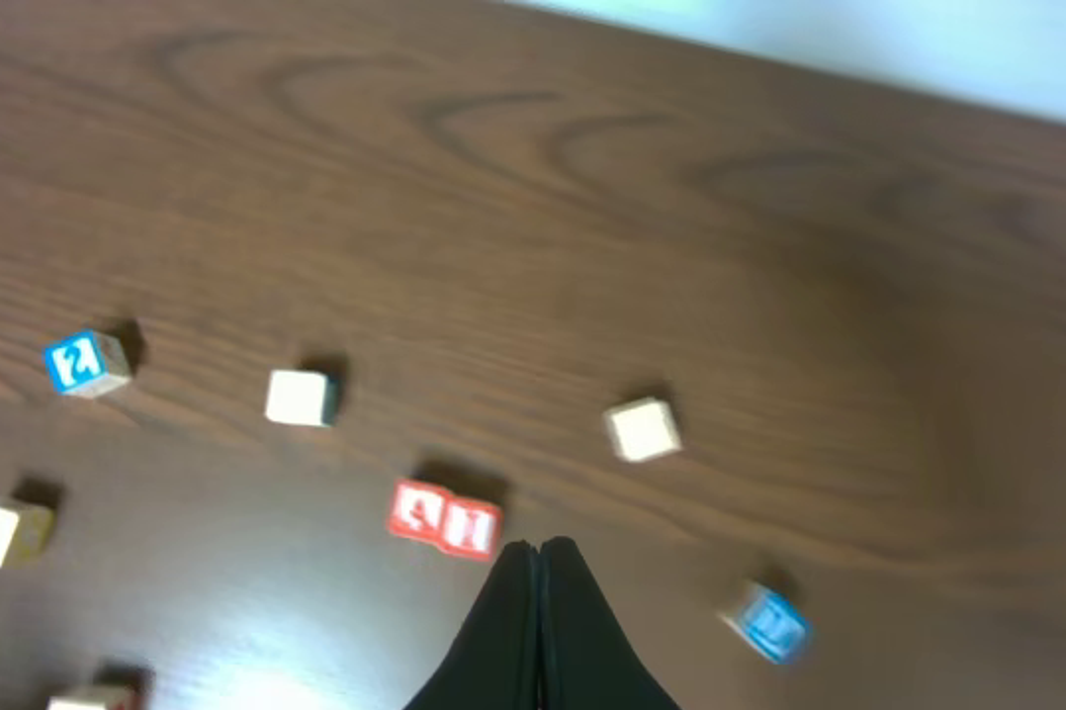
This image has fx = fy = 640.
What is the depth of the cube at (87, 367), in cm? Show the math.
Physical span ~ 3.8 cm
Edge pixels: (75, 336), (98, 394)
Span in the image = sqrt((98 - 75)**2 + (394 - 336)**2) = 62 px
Distance = focal length * physical span / span in the image = 640 * 3.8 / 62 = 39.2 cm
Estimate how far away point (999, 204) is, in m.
0.458
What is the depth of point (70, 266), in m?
0.421
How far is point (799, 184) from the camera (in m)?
0.454
